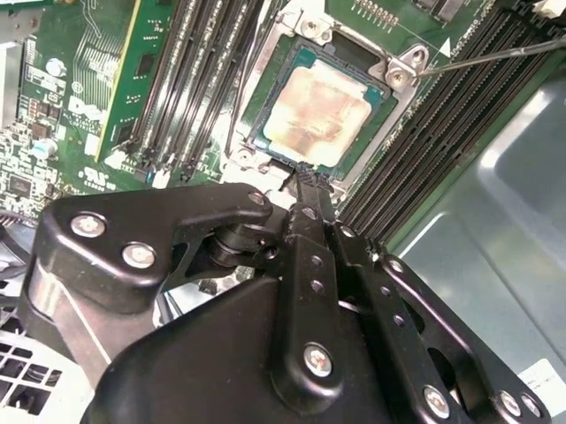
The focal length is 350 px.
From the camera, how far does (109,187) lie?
0.201 meters

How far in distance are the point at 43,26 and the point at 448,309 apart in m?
0.198

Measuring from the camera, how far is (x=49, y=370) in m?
0.218

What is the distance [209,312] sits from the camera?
6.9cm

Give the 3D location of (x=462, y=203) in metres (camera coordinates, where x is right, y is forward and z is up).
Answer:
(0.099, 0.191, 0.004)

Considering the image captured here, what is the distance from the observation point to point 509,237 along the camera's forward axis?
0.515 ft

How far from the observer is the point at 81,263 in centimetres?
6.4

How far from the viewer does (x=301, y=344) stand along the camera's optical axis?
0.209ft

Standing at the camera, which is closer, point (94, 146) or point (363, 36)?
point (363, 36)

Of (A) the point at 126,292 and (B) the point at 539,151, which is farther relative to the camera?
(B) the point at 539,151

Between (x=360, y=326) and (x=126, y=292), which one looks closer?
(x=126, y=292)

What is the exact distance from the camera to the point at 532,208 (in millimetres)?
154

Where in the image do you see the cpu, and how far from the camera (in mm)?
(320,108), 168 mm

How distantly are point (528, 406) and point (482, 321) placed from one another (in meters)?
0.078

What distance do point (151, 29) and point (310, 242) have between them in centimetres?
10.6

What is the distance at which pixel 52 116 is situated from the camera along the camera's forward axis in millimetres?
175

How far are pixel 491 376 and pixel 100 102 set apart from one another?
7.55 inches

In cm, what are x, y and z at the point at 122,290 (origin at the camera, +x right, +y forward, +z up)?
(-2.9, 6.4, -1.5)
